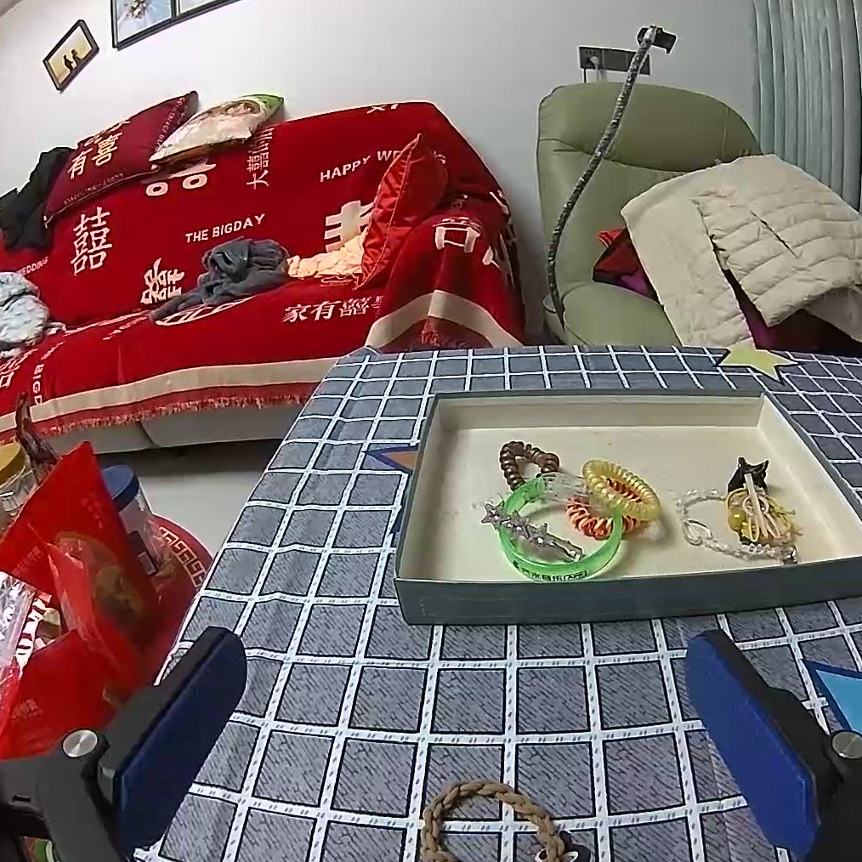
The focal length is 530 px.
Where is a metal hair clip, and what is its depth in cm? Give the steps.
Location: (535, 534)
Endpoints: (484, 508), (582, 557)
Size in pixels = sqrt((582 - 484)^2 + (557 - 508)^2) = 110 px
Physical size: about 6.3 cm
Distance = focal length * physical size / size in pixels = 530 * 6.3 / 110 = 30.4 cm
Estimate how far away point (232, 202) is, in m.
1.449
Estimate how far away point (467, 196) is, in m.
1.425
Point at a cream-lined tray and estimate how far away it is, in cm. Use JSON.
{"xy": [681, 441], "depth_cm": 40.0}
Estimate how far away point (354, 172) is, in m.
1.423
